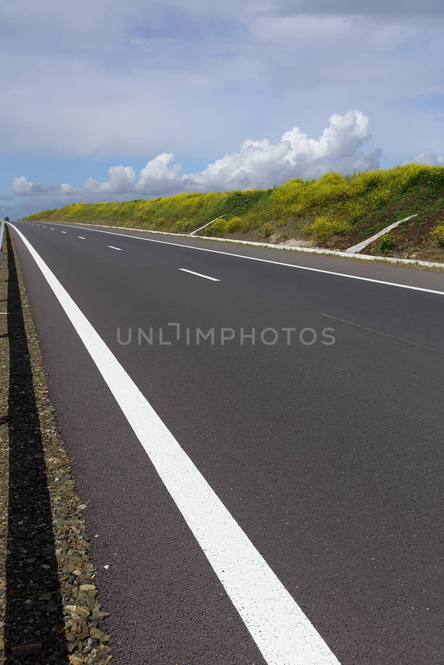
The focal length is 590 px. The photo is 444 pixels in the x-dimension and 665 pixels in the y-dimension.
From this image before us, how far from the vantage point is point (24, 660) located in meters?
2.17

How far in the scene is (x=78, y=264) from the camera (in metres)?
17.0

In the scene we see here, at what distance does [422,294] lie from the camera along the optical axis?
1083cm

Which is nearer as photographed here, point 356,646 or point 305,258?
point 356,646

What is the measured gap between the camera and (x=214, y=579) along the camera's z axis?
2607 mm

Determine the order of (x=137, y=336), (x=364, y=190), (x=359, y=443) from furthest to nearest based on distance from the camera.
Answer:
(x=364, y=190), (x=137, y=336), (x=359, y=443)

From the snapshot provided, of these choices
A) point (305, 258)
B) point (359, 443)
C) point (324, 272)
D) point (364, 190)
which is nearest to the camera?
point (359, 443)

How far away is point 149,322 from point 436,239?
1353cm

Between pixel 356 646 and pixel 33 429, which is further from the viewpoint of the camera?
pixel 33 429

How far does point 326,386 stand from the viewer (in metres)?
5.31

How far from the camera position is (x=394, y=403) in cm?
485

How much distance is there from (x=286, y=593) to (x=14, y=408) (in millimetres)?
3048

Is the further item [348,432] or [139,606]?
[348,432]

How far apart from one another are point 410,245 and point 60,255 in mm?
11795

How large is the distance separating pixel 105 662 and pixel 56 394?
320 cm

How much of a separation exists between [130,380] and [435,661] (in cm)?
385

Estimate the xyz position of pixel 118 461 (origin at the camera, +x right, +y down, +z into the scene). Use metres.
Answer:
(-0.67, 0.83, 3.79)

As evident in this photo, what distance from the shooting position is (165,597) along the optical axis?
250cm

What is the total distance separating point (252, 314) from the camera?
28.6 ft

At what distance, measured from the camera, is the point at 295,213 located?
31110mm

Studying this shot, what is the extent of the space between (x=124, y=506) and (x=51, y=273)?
12.4 metres

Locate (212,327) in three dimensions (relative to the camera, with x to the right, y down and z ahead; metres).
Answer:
(-0.13, -0.07, 7.87)

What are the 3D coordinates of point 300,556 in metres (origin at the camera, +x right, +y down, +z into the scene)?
(0.37, 1.06, 2.77)
